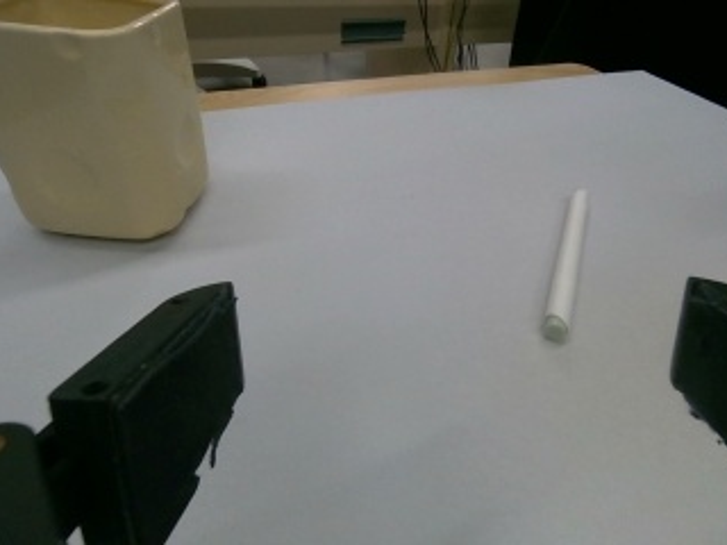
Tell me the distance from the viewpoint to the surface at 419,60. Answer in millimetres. 1611 mm
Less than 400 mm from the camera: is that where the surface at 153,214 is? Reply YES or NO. YES
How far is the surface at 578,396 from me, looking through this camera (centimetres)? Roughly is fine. 21 cm
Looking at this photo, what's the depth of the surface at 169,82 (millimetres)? 252 mm
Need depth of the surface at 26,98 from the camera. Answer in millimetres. 229 mm
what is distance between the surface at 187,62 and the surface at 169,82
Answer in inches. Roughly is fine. 1 in
